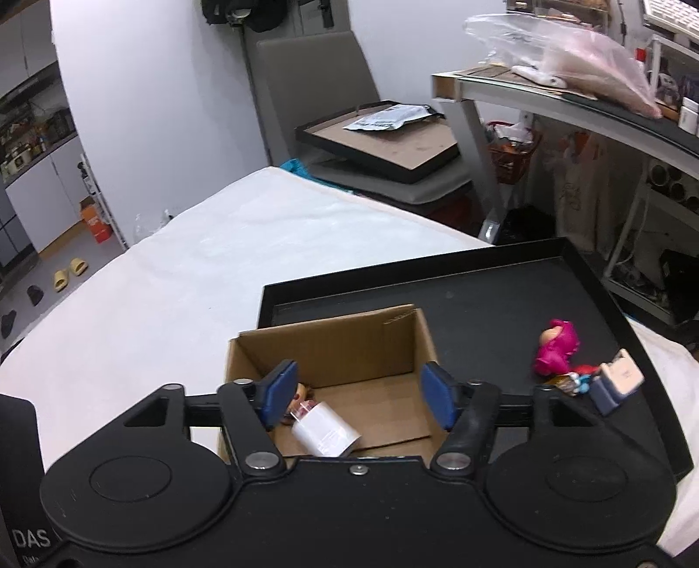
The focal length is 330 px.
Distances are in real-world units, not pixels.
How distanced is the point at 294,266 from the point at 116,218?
1.286 m

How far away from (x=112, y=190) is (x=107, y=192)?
26 millimetres

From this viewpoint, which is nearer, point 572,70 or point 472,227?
point 572,70

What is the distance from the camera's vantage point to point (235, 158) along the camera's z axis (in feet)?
4.890

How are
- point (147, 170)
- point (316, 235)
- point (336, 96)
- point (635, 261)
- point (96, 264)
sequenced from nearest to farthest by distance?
point (316, 235) → point (635, 261) → point (336, 96) → point (147, 170) → point (96, 264)

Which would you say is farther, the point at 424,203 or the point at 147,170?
the point at 147,170

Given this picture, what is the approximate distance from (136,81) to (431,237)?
56.57 inches

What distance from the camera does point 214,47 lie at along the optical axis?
111.6 cm

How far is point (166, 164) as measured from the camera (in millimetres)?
1246

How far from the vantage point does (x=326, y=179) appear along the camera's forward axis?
0.709 m

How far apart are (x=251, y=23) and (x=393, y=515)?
148.0 cm

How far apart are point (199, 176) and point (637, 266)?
1729 mm

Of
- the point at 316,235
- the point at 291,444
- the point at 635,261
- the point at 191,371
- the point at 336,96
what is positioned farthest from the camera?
the point at 336,96

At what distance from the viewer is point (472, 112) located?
0.410m

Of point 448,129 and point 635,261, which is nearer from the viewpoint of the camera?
point 635,261

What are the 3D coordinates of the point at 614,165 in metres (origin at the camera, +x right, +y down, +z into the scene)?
(0.549, -0.264, 0.505)

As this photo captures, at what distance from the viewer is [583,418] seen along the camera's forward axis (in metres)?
0.067

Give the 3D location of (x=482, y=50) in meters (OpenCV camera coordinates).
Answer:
(0.317, -0.612, 0.634)

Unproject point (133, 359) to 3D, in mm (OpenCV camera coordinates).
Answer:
(-299, 95, 350)

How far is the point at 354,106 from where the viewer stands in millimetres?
879

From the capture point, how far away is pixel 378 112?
80.3 centimetres

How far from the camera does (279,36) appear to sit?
40.86 inches

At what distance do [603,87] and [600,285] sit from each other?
257 mm
